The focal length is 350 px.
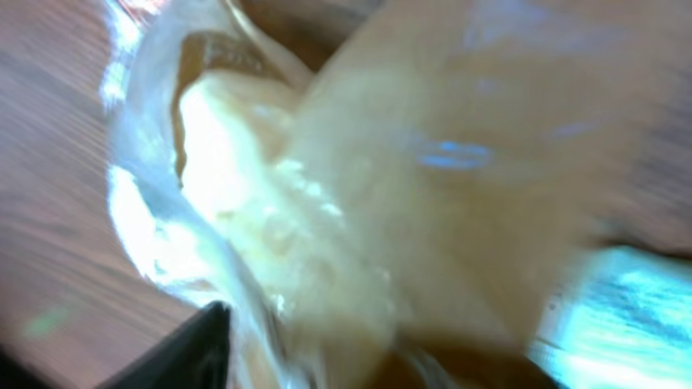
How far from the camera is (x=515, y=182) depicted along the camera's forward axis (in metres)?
0.11

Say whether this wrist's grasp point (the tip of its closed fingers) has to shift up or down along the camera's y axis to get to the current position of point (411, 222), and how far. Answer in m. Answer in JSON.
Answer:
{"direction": "up", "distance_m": 0.025}

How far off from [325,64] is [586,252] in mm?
107

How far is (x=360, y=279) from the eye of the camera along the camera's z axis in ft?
0.44

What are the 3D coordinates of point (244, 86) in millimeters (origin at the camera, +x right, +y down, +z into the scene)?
(-35, -38, 127)

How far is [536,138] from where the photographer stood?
0.350 ft

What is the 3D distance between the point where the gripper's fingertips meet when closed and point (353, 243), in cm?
3.8

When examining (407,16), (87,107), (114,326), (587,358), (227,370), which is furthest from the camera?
(114,326)

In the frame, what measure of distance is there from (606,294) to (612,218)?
0.03 meters

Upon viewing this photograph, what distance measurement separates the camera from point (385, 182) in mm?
122

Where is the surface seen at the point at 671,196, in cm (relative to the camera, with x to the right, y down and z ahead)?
(9.6, 0.1, 10.2)

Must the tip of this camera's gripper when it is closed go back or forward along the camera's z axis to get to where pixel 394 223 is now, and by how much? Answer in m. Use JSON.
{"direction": "forward", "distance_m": 0.031}

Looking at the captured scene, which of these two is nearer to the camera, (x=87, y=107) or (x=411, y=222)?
(x=411, y=222)

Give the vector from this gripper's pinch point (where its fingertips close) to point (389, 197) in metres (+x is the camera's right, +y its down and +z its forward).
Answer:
(0.017, -0.033, 0.028)

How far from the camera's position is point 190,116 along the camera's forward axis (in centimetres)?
13.3

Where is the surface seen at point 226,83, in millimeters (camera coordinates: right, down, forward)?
(-42, -40, 127)

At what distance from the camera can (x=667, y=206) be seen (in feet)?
0.34

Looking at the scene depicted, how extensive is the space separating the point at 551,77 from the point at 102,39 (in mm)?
182

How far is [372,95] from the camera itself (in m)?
0.12

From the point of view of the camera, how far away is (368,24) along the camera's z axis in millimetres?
114

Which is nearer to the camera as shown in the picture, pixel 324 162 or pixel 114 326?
pixel 324 162

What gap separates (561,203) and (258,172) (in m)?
0.10

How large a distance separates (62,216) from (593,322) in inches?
11.28

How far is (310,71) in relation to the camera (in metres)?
0.12

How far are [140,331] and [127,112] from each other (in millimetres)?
159

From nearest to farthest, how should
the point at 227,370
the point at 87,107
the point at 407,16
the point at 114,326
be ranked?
the point at 227,370 < the point at 407,16 < the point at 87,107 < the point at 114,326

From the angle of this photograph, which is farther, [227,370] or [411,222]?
[411,222]
